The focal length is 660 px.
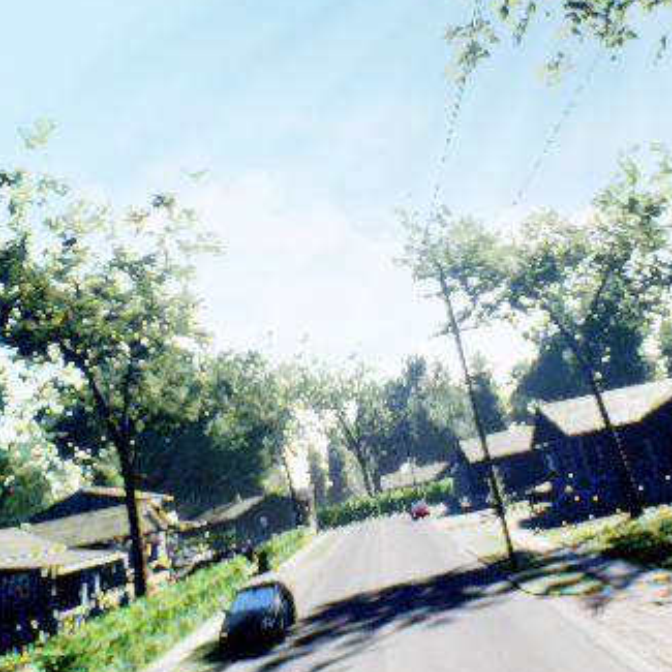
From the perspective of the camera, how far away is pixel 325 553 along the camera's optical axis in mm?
53891

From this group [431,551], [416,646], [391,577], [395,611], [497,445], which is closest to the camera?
[416,646]

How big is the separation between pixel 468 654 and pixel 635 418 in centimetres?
2870

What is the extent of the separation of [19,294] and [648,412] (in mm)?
35694

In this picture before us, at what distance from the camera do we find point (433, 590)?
25.6 metres

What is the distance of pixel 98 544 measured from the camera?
193 ft

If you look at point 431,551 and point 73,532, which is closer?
point 431,551

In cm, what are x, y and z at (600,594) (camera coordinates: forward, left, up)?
(1826, -708, -664)

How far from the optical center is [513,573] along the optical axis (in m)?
24.3

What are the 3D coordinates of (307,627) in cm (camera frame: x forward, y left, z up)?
(2418, 82, -954)

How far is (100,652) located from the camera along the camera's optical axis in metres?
19.9

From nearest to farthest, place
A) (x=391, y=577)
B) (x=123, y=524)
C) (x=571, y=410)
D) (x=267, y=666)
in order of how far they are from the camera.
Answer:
(x=267, y=666) → (x=391, y=577) → (x=571, y=410) → (x=123, y=524)

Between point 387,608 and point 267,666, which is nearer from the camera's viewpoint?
point 267,666

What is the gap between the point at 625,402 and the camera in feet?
142

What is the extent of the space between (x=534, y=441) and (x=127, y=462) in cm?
2927

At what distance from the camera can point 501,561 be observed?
28.0 meters

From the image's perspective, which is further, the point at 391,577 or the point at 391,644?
the point at 391,577

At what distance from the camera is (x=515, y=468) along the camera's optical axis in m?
68.2

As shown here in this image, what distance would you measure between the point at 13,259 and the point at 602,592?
28.4 metres

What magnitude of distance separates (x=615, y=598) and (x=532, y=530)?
20868 mm

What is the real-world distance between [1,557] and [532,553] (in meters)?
31.4

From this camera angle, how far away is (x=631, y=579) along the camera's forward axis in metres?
18.8

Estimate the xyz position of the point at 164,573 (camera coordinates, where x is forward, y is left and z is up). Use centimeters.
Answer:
(5819, 1353, -1855)
